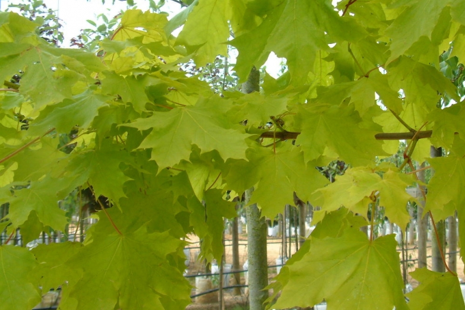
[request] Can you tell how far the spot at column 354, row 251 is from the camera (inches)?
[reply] Around 28 inches
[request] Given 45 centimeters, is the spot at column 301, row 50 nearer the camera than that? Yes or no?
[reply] No
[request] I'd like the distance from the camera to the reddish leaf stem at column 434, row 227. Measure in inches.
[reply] Around 30 inches
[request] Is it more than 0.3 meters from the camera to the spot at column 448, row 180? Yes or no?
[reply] Yes
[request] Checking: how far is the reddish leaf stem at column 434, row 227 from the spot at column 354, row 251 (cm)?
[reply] Around 11 centimeters
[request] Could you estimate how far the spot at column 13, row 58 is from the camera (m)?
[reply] Around 0.73 meters
